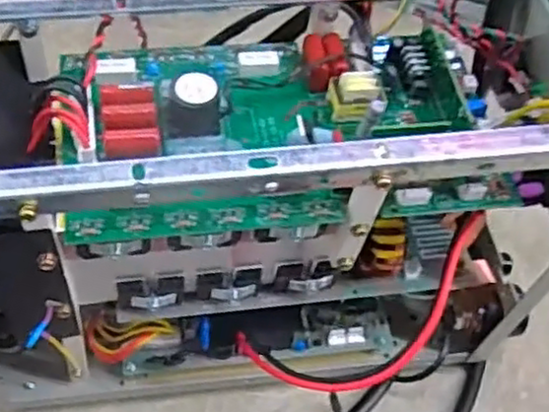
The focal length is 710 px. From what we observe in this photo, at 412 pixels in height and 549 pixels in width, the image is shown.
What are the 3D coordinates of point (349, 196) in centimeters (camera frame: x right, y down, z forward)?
(3.7, -0.3, 36.0)

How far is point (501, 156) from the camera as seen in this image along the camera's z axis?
1.091ft

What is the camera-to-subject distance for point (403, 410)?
50.5 centimetres

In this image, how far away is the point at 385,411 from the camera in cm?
50.5

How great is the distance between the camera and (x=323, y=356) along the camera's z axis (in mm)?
481

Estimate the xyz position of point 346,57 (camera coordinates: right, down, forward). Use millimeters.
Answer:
(39, -80, 404)

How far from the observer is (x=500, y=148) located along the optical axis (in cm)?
33.4

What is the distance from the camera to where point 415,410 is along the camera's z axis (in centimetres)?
50.5

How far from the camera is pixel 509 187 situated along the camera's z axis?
1.238 feet

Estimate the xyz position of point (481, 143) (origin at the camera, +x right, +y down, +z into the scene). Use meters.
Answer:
(0.094, -0.027, 0.335)

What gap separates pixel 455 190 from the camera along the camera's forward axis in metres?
0.368

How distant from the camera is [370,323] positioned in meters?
0.496
